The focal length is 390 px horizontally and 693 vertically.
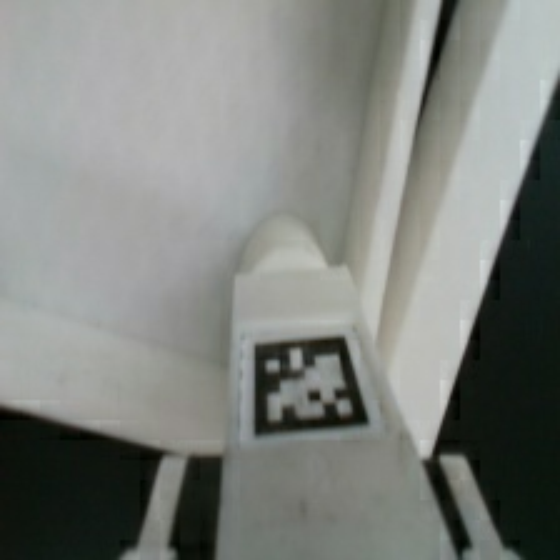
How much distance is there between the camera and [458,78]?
4.48 inches

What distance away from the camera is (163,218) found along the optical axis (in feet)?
0.428

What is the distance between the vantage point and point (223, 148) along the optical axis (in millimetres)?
128

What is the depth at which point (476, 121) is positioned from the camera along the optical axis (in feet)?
0.351

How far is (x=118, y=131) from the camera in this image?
0.125 meters

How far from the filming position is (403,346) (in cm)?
11.6

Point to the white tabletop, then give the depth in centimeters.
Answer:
(151, 176), 12.8 centimeters

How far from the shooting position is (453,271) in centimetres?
11.4

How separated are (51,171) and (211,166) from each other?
5.0 cm

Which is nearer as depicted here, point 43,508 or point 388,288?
point 388,288

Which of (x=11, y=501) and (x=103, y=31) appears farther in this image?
(x=11, y=501)

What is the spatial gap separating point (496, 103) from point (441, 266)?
0.028m

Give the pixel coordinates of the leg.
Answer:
(306, 376)

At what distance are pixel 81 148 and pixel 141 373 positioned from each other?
1.74 inches

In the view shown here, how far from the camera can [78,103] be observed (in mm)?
122

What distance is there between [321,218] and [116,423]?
7.4 cm

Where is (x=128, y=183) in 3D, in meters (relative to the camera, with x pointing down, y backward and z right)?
(-0.017, -0.128, -0.050)

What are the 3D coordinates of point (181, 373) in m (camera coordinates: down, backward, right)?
(0.019, -0.134, -0.035)
